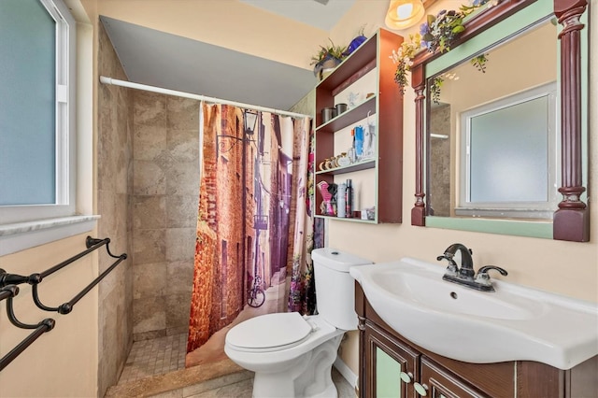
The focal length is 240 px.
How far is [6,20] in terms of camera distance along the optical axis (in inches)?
29.6

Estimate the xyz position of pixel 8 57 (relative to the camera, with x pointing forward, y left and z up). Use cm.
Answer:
(76, 93, 45)

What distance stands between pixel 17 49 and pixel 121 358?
1942 mm

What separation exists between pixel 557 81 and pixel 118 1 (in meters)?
2.02

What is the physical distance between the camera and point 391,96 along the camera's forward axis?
118 cm

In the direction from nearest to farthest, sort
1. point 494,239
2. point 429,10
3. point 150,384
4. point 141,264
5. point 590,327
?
point 590,327 → point 494,239 → point 429,10 → point 150,384 → point 141,264

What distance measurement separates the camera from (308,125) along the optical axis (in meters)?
1.99

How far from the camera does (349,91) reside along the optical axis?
160cm

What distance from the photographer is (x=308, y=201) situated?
1.98 metres

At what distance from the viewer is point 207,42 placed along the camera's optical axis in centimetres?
153

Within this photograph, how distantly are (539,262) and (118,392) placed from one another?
6.94 feet

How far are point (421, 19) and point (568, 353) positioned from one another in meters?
1.28

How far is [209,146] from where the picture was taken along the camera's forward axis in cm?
168

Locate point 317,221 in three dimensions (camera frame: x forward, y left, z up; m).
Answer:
(1.97, -0.15, -0.19)

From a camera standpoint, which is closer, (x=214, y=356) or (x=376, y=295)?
(x=376, y=295)

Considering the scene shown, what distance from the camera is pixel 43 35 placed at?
97cm

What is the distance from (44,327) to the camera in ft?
2.04

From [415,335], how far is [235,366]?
140cm

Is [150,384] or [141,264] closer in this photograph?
[150,384]

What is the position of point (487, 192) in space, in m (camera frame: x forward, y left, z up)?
(0.89, -0.71, 0.02)

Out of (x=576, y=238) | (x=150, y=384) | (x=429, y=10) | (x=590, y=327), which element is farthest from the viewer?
(x=150, y=384)

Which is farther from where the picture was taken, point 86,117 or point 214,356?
point 214,356

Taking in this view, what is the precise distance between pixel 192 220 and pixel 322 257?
1.46 meters
